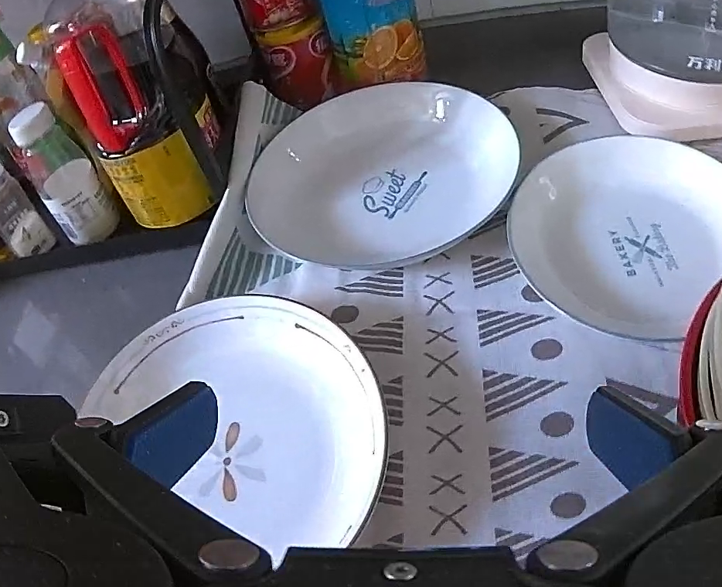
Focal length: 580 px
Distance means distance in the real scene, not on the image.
straight-line distance the point at <304, 173> to the point at <4, 375>: 12.0 inches.
nearest pick (the point at <4, 375>, the point at <517, 206>): The point at <517, 206>.
estimated 3D distance, the point at <517, 206> to the point at <616, 352>: 4.3 inches.
